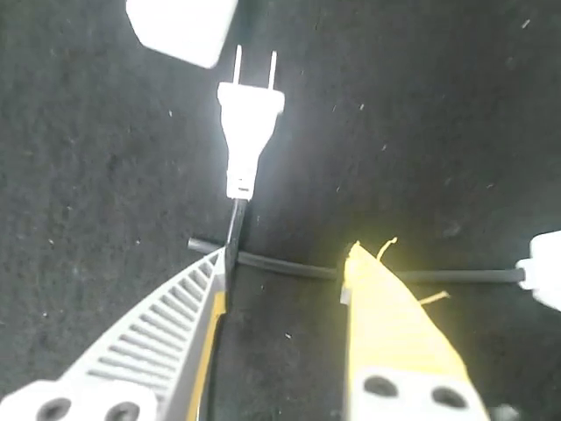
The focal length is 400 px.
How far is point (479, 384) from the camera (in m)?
0.164
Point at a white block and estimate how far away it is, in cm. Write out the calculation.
Pixel: (185, 26)
Edge pixels: (136, 34), (226, 34)
Size in the image = 226 - 136 = 90 px
True size ~ 3.2 cm
Depth = focal length * true size / size in the image = 400 * 3.2 / 90 = 14.2 cm
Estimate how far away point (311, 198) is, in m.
0.159
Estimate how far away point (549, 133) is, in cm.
16.6
